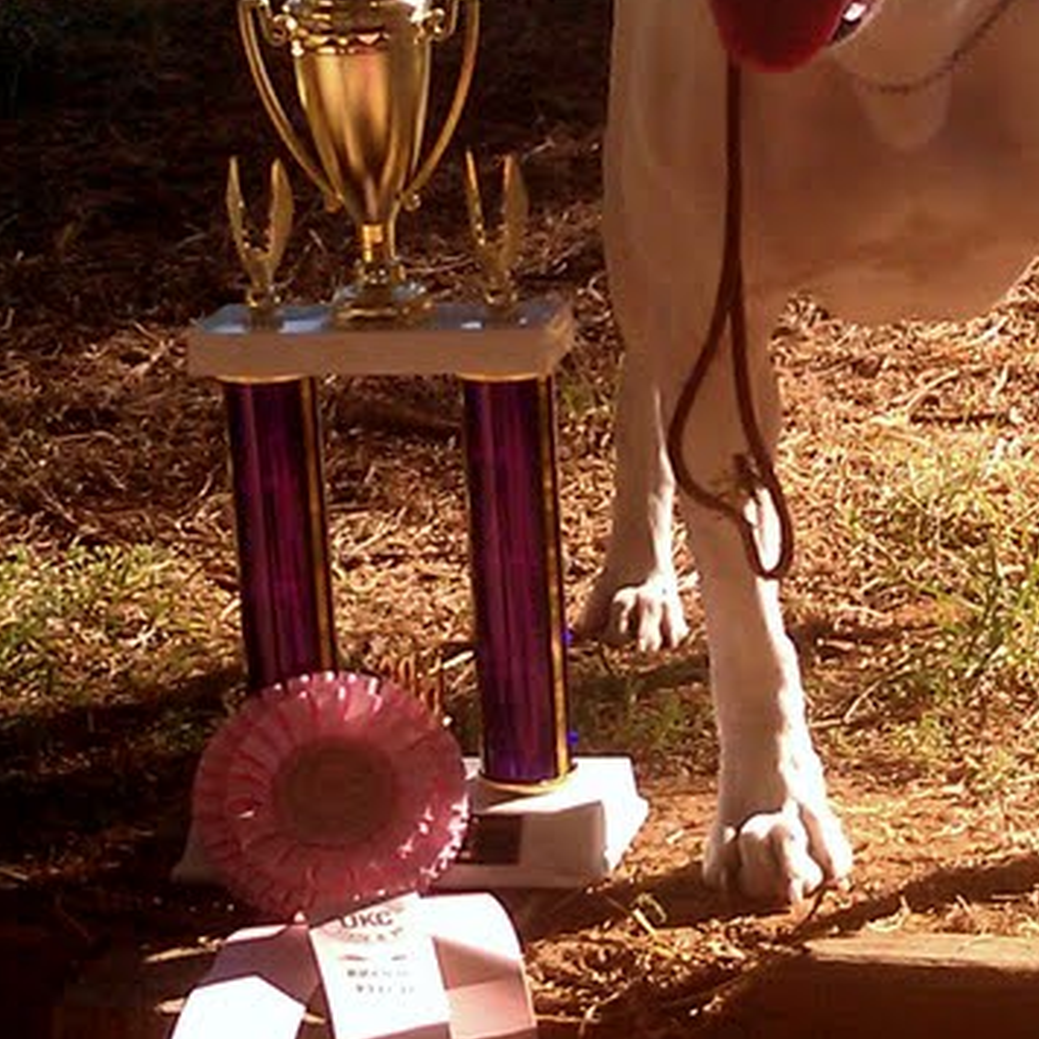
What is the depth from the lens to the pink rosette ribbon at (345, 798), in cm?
222.9
